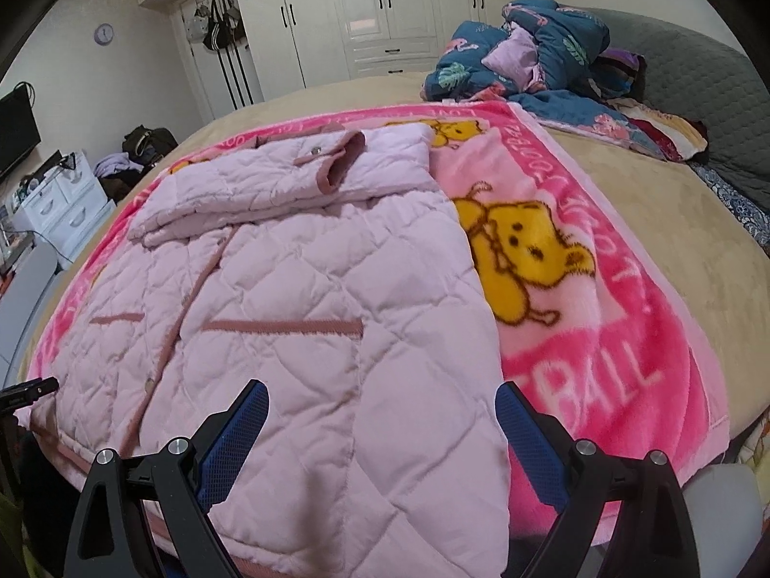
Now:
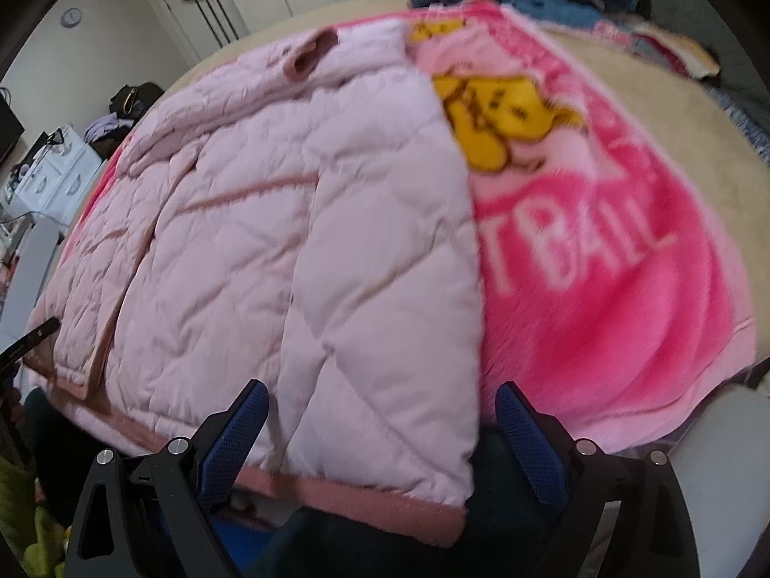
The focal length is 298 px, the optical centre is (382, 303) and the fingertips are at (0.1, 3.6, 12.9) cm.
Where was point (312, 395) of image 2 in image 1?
[381, 538]
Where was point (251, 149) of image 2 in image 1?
[285, 268]
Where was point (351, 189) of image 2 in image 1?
[397, 349]
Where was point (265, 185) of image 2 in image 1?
[309, 325]
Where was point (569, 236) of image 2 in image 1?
[576, 395]
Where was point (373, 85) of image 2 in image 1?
[404, 213]
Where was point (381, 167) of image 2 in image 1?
[424, 329]
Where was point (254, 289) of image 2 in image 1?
[316, 444]
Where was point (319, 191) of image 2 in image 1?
[365, 345]
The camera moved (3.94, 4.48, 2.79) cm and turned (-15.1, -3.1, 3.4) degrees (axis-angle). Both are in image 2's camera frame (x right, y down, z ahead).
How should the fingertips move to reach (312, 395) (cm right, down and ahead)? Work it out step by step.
Same point in image 1: (381, 538)
Lens distortion: noticeable, but triangulation still works here
With the camera's turn undone = (381, 538) rotated by (15.1, 3.1, -3.4) degrees = (406, 430)
Shift in x = 406 - 312 = 94 px
Pixels from centre = 406 - 382 = 24 px
Depth = (focal length * move right - pixels from centre * move ahead) / shift = (298 * 3.94 - 24 * 2.79) / 94 = (1174.12 - 66.96) / 94 = 1107.16 / 94 = 11.8 cm
Right of the camera: about -2.9 cm
Down from the camera: about 3.8 cm
From the fingertips = (right, down, depth) - fingertips = (-2.9, 3.8, 11.8) - (0.1, 3.6, 12.9) = (-3.0, 0.2, -1.1) cm
Between the fingers? maybe
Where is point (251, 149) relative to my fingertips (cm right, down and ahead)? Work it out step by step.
Same point in image 1: (285, 268)
Lens distortion: too large to triangulate
Estimated depth: about 22.4 cm
Right of the camera: about -11.8 cm
Down from the camera: about -14.0 cm
From the fingertips = (right, down, depth) - fingertips = (-11.8, -14.0, 22.4) - (0.1, 3.6, 12.9) = (-11.9, -17.6, 9.5) cm
Between the fingers? no
